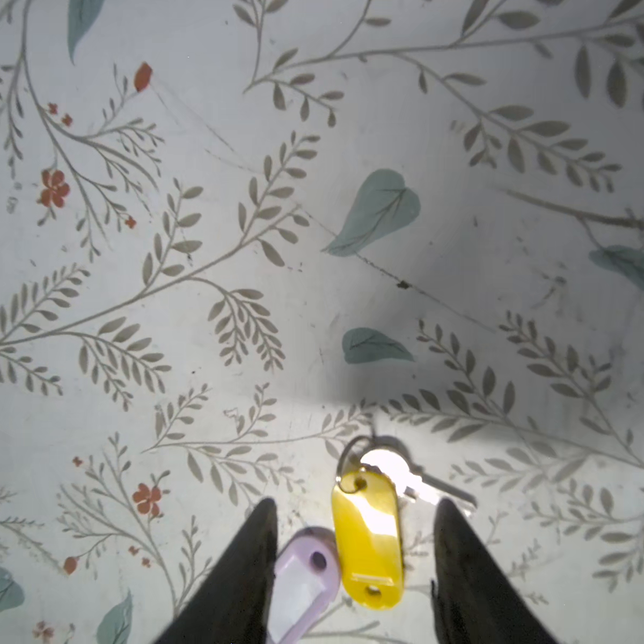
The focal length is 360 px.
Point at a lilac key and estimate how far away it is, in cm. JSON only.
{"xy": [305, 588], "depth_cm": 12.6}
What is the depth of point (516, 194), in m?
0.104
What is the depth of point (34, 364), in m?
0.142
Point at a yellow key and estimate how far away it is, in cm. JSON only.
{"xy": [366, 521], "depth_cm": 11.9}
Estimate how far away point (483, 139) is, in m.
0.104
